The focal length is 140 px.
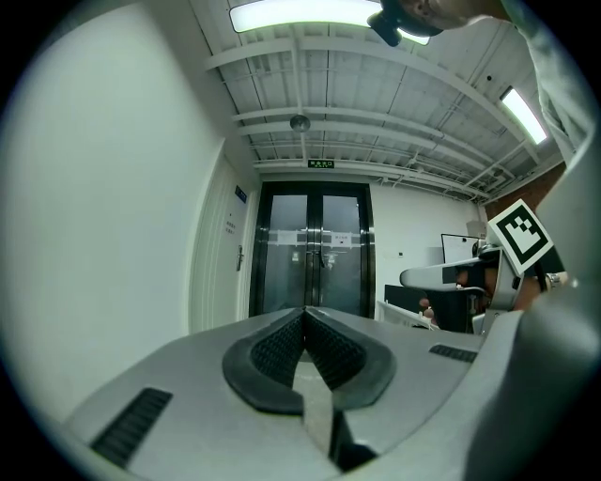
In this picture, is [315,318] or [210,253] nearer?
[315,318]

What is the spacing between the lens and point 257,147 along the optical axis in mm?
1783

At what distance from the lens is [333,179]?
2.33m

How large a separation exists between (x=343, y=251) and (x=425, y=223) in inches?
64.90

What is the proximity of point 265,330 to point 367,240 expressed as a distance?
92.39 inches

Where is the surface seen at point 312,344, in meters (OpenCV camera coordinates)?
(0.008, 0.078, 0.091)

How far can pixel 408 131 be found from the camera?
1282 millimetres

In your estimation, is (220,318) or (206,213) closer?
(206,213)

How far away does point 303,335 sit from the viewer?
97 mm

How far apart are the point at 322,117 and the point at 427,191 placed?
244.7 cm

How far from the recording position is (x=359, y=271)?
6.858 ft

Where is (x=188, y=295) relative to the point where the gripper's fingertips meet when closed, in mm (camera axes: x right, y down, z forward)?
(-850, 365, 742)

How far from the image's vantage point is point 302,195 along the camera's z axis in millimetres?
2432

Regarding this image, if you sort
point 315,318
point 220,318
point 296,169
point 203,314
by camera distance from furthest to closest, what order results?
point 296,169
point 220,318
point 203,314
point 315,318

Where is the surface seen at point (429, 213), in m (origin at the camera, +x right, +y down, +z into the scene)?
(2.382, -0.478, 2.089)

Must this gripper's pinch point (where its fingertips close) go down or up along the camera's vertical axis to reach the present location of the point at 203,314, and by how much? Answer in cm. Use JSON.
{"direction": "down", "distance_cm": 63.2}

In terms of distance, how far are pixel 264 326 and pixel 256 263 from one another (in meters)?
2.22

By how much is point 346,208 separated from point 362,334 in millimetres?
2450

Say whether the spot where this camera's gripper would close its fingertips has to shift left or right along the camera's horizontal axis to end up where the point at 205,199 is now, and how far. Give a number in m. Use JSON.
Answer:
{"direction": "left", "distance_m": 0.806}

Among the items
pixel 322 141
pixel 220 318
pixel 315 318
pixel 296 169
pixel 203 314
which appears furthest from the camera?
pixel 296 169

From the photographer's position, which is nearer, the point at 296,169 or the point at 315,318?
the point at 315,318

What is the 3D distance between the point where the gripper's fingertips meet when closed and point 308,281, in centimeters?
208.1

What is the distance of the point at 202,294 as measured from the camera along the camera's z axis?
3.541 feet

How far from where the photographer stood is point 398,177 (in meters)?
2.00

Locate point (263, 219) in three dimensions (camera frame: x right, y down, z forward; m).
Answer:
(-0.647, -0.341, 2.355)

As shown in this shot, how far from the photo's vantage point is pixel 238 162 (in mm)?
1536

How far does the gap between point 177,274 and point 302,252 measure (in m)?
1.68
